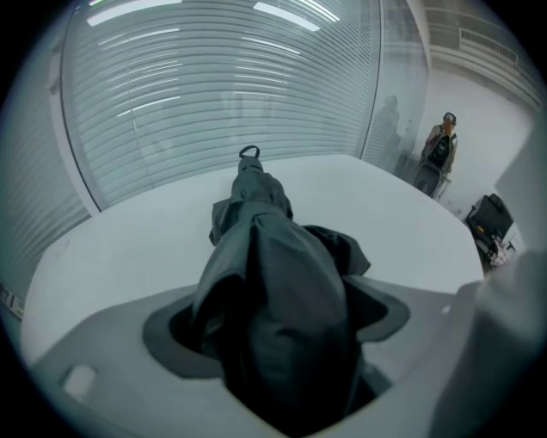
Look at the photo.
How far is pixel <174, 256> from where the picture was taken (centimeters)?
approx. 18 centimeters
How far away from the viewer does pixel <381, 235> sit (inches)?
approx. 9 inches
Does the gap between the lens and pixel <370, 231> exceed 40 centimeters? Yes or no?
no
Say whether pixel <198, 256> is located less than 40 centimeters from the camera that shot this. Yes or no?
yes
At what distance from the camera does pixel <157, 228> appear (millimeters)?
approx. 221 millimeters
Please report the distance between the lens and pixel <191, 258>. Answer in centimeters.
approx. 19 centimeters
